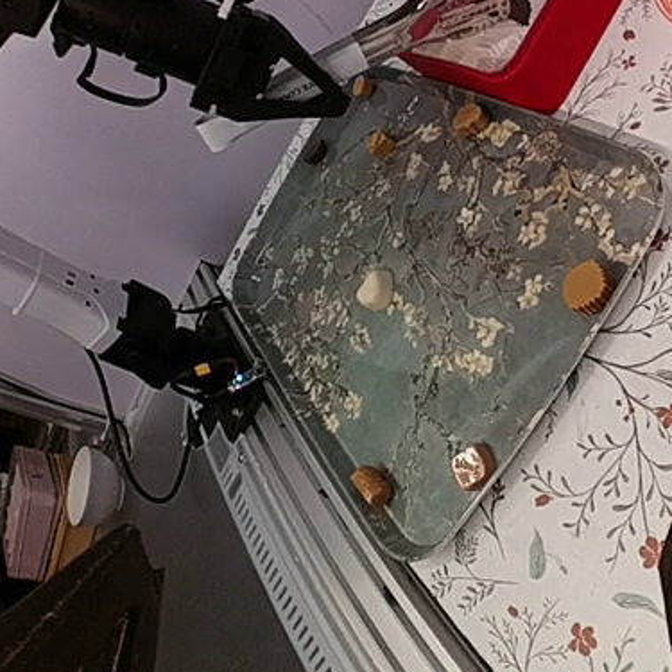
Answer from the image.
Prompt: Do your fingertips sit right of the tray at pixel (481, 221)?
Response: No.

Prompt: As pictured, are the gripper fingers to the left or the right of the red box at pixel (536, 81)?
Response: left

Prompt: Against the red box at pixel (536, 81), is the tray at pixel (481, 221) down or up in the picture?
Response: down

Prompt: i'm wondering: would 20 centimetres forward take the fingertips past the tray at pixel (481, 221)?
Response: No.

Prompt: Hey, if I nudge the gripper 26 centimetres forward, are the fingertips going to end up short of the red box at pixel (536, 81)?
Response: Yes.

